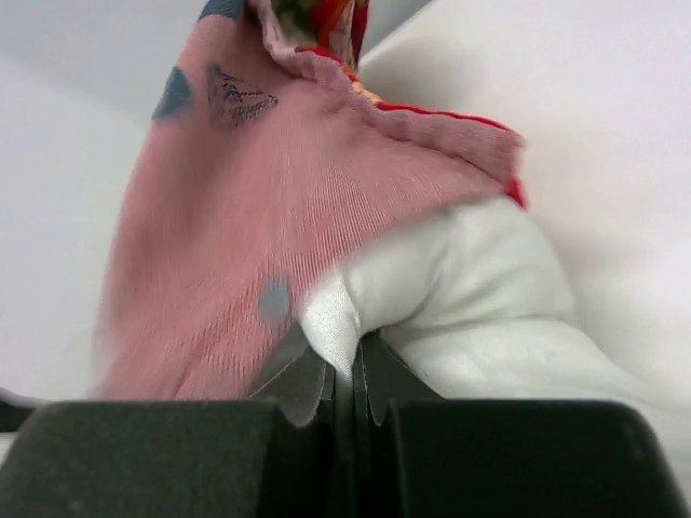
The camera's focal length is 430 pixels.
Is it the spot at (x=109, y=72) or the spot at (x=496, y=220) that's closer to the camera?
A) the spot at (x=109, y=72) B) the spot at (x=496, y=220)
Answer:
B
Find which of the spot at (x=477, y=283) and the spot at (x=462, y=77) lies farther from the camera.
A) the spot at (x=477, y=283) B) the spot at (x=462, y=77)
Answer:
B
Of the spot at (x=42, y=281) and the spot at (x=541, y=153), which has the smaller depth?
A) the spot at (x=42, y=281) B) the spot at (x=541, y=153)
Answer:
B
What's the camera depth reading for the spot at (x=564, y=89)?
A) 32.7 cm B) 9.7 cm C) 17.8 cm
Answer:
A
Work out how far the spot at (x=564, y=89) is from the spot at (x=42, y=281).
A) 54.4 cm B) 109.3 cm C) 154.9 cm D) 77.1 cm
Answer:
D
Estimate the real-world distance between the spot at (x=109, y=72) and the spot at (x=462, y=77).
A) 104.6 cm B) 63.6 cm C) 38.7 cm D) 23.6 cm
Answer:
B
